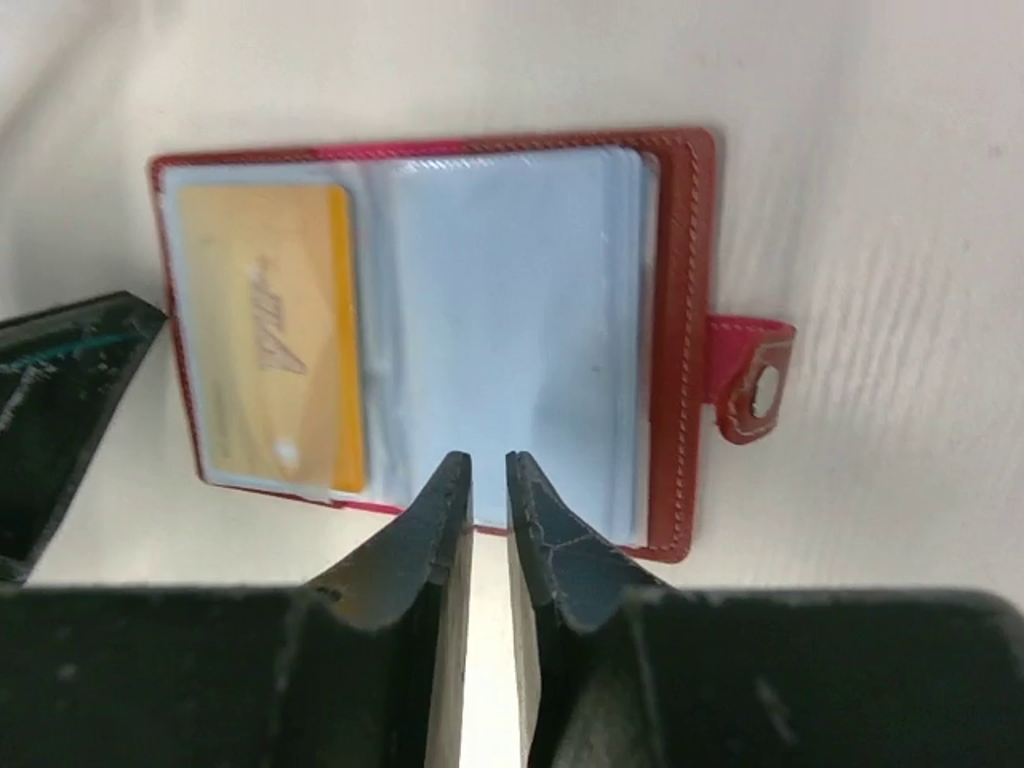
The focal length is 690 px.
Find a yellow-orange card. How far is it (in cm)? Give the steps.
Location: (269, 319)
Endpoints: (262, 186), (279, 480)
Size in pixels = √((279 - 262)² + (480 - 186)²) = 294 px
Actual size ≈ 8.5 cm
Depth = focal length × actual size / size in pixels = 690 × 8.5 / 294 = 19.9 cm
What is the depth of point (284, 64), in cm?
18.1
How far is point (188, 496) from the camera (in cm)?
23.8
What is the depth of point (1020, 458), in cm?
14.5
